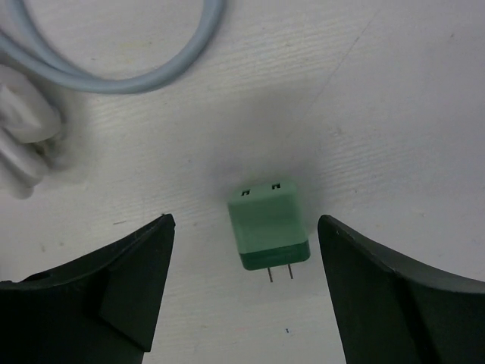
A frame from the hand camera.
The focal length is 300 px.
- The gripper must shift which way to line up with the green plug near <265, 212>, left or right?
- Right.
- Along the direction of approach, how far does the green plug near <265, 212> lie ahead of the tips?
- 12 mm.
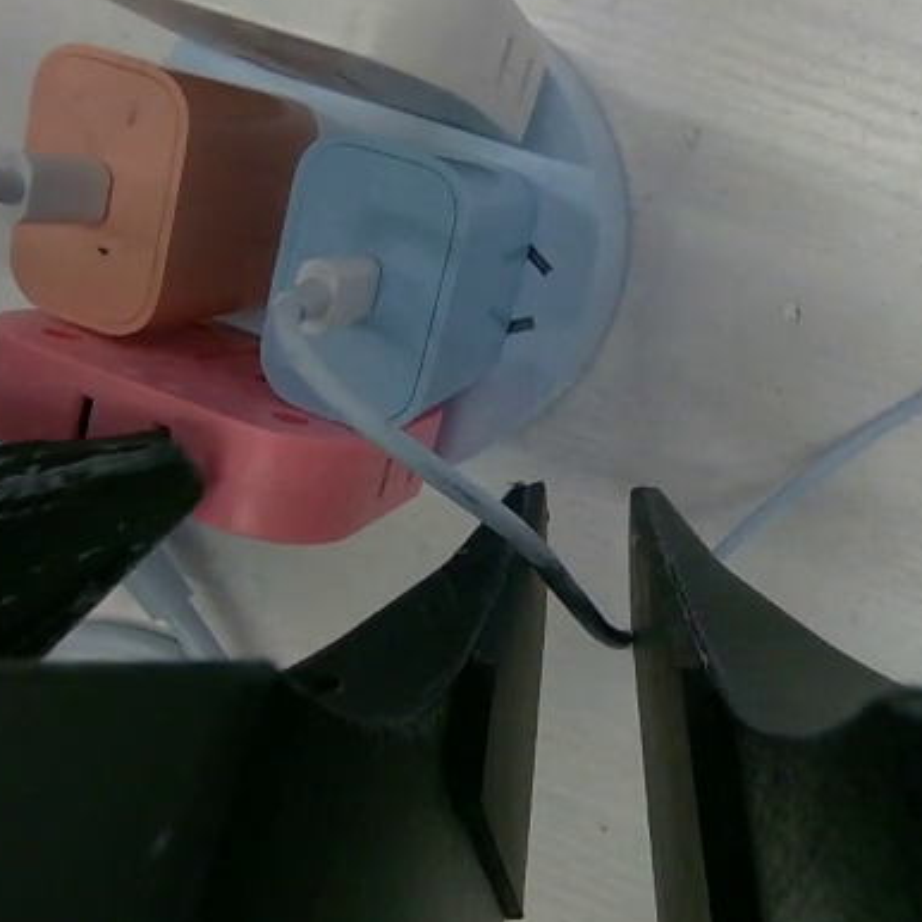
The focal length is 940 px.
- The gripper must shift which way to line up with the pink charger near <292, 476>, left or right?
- Left.
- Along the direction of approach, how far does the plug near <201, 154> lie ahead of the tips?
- 39 mm.
